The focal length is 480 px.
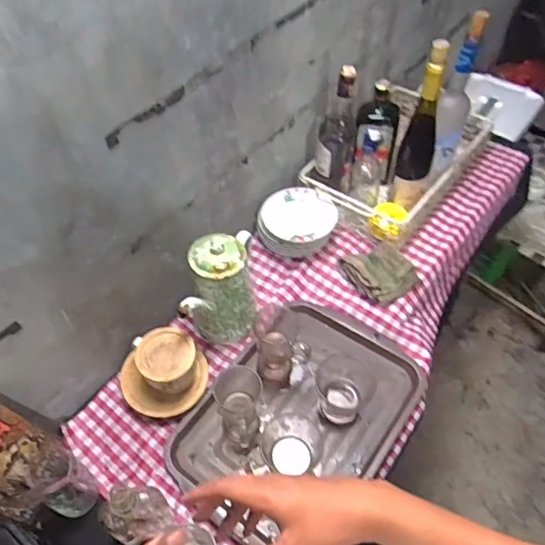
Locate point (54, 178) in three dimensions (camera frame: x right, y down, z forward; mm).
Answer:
(-276, -118, 591)

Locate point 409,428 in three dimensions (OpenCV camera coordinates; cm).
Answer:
(23.5, 27.3, 83.2)

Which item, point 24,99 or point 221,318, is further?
point 221,318

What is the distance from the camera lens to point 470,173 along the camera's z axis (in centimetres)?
118.3

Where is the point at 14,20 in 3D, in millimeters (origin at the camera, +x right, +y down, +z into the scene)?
(-255, -247, 470)

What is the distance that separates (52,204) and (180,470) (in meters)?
0.472

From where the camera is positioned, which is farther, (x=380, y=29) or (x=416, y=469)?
(x=416, y=469)

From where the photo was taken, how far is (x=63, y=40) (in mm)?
522

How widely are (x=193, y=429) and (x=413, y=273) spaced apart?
51.5 centimetres

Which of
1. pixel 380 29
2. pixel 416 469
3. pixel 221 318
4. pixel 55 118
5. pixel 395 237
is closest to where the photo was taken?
pixel 55 118

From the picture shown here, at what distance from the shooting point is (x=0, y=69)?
1.560ft

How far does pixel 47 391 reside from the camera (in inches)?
30.10

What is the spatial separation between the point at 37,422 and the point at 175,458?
0.234 meters

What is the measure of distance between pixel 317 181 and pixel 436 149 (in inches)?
9.43

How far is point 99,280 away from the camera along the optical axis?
2.460 ft

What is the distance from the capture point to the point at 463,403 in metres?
1.656

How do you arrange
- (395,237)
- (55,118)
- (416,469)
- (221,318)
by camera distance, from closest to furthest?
(55,118), (221,318), (395,237), (416,469)

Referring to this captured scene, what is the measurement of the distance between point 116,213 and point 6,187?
0.627 feet

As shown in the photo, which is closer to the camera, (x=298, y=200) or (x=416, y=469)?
(x=298, y=200)

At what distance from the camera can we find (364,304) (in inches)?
37.39

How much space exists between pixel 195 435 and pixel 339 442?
24.7 cm

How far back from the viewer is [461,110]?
973 mm

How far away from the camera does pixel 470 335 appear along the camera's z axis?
5.908ft
